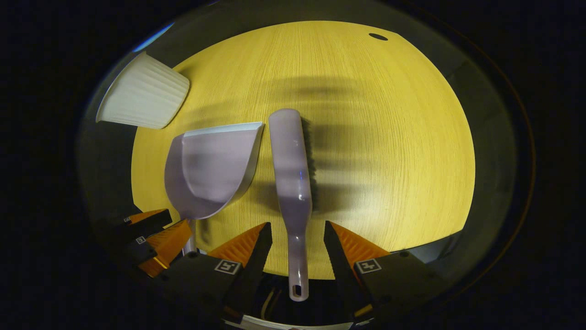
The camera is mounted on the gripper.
Input: I'd like the distance from the camera to the spot at column 379, row 241.
A) 2.0 cm
B) 4.1 cm
C) 8.4 cm
D) 17.0 cm
Output: D) 17.0 cm
Input: how far between the spot at column 379, row 241 and the spot at column 212, row 193
A) 26.9 cm
B) 13.9 cm
Output: A) 26.9 cm
Input: Less than 12 cm between the lens and the spot at column 246, row 98?
A) Yes
B) No
Output: B) No
Input: Is the spot at column 160, row 162 at less than 10 cm from the camera?
A) Yes
B) No
Output: B) No
Input: Estimate, in the real 3D scene, the distance from the spot at column 222, row 89 to the spot at column 160, row 162.
A) 25.2 cm
B) 48.1 cm
Output: A) 25.2 cm
Input: Which is at less depth: the spot at column 212, row 193 or the spot at column 399, row 207?
A) the spot at column 212, row 193
B) the spot at column 399, row 207
Output: B) the spot at column 399, row 207
